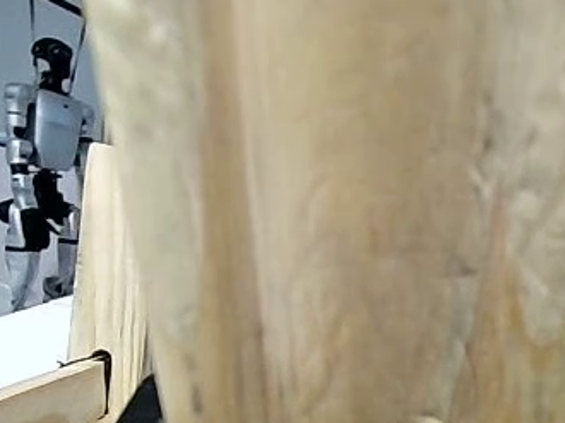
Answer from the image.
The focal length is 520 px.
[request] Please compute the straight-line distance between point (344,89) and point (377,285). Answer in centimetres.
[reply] Approx. 2.0 centimetres
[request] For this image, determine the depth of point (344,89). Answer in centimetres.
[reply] Approx. 5.5 centimetres
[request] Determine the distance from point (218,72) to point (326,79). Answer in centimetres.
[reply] Approx. 1.1 centimetres
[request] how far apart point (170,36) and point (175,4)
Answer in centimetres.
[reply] Approx. 0.3 centimetres
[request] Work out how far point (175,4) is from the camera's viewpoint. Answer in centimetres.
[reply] Approx. 5.8 centimetres
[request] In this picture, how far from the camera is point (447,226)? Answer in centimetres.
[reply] Approx. 5.5 centimetres
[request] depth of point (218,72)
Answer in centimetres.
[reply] Approx. 5.8 centimetres
